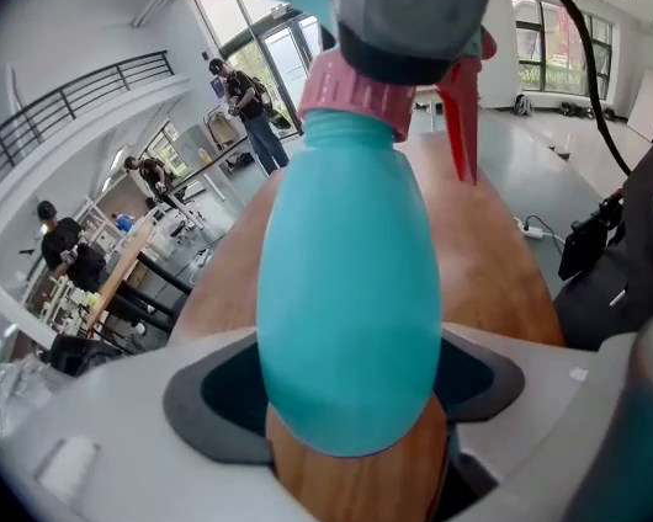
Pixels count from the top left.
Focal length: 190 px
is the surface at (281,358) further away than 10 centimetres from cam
no
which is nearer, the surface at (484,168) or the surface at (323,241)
the surface at (323,241)
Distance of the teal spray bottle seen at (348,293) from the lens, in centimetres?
6.4 centimetres
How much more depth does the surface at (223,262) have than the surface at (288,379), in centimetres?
29.7 centimetres
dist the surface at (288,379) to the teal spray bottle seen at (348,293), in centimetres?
4.7 centimetres
